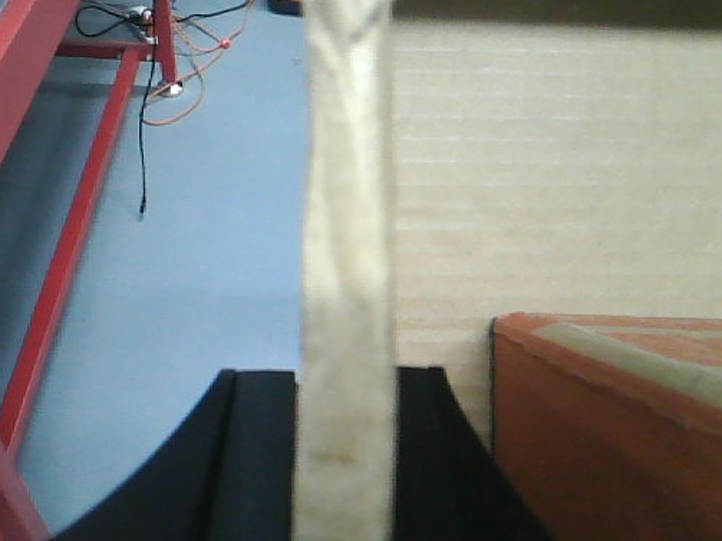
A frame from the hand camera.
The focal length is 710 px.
[INFO] measured depth of pixel x=706, y=373: 161 millimeters
[INFO] pixel x=315, y=462 ↔ pixel x=501, y=478 distance: 25 millimeters
[INFO] farther-by pixel x=584, y=310 vs pixel x=501, y=478: 174 millimeters
[INFO] lens-to-pixel x=649, y=521 distance: 193 millimeters
[INFO] pixel x=404, y=274 to pixel x=345, y=50 depth separation: 181 millimeters
[INFO] depth at pixel x=315, y=462: 77 millimeters
[INFO] 3D dist pixel x=584, y=310 to pixel x=649, y=521: 86 millimeters
[INFO] line length pixel x=404, y=274 to pixel x=345, y=50: 183 millimeters
